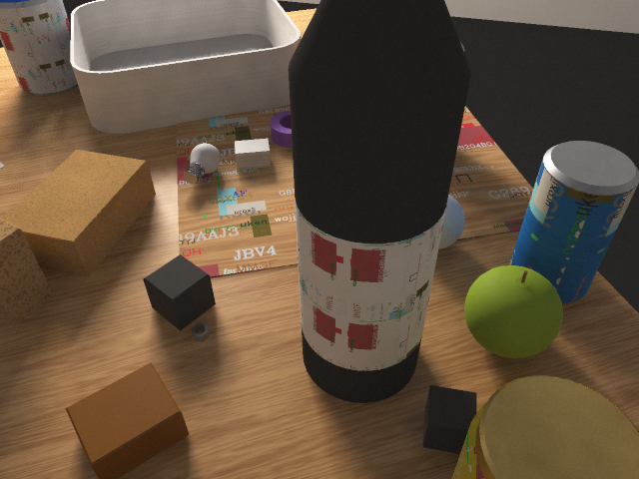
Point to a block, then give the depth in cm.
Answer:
(127,422), 34.8 cm

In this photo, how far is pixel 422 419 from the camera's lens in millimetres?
382

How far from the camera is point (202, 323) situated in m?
0.44

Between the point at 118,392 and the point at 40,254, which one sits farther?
the point at 40,254

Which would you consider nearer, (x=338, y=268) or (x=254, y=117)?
(x=338, y=268)

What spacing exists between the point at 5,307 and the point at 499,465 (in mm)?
378

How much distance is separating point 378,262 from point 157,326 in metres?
0.23

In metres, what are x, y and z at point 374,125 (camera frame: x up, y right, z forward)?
(0.050, 0.024, 0.239)

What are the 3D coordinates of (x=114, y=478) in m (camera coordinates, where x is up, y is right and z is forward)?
(-0.152, -0.131, 0.349)

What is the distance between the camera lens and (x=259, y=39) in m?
0.86

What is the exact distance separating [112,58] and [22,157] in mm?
257

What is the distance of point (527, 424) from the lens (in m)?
0.28

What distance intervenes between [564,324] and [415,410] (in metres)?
0.15

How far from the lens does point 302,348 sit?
1.400 feet

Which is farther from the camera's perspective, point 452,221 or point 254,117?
point 254,117

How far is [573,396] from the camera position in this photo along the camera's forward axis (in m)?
0.29

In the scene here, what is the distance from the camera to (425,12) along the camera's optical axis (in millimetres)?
229

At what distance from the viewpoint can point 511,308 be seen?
380mm
